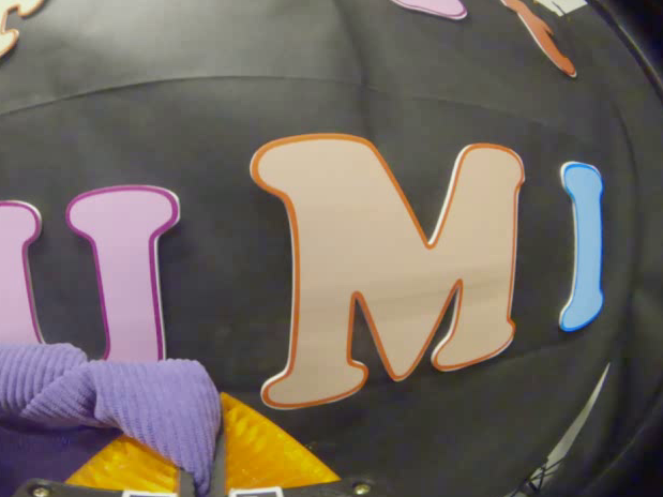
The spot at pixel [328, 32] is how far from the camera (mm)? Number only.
364
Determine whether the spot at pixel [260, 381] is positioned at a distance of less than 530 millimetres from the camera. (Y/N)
Y
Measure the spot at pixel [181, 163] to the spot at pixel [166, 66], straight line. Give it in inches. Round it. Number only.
6
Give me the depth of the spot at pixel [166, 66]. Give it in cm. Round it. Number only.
31
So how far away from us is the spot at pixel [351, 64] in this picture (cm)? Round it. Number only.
36
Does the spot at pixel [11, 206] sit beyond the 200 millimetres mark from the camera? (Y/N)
Y
